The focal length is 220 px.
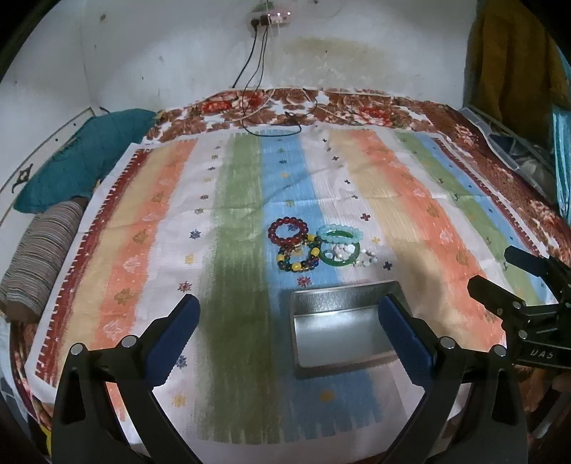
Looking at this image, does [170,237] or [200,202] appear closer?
[170,237]

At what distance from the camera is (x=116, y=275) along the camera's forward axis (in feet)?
1.036

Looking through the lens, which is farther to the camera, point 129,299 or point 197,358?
point 129,299

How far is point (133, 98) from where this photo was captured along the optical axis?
28.49 inches

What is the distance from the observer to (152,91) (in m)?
0.736

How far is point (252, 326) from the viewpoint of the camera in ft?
0.899

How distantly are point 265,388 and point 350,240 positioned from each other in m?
0.275

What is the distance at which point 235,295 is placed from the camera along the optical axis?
30.6 cm

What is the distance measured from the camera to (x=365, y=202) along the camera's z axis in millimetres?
442

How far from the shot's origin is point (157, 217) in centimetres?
41.7

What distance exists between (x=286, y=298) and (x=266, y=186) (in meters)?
0.270

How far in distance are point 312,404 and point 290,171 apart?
480 millimetres

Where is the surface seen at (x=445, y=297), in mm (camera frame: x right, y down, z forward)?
(263, 104, 292)

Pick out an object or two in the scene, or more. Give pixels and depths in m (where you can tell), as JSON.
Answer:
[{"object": "striped cloth", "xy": [410, 199], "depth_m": 0.458}, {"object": "teal pillow", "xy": [81, 157]}, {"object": "striped bolster", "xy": [39, 257]}, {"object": "bed", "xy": [356, 103], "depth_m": 0.810}, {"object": "open rectangular metal tin", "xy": [339, 339], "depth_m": 0.263}, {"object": "power strip", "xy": [272, 16]}]

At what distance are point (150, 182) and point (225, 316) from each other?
1.498 feet

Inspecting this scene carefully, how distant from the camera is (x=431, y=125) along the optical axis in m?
0.786

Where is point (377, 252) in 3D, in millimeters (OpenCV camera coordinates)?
(152, 29, 358)

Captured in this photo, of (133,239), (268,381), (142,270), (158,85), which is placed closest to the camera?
(268,381)
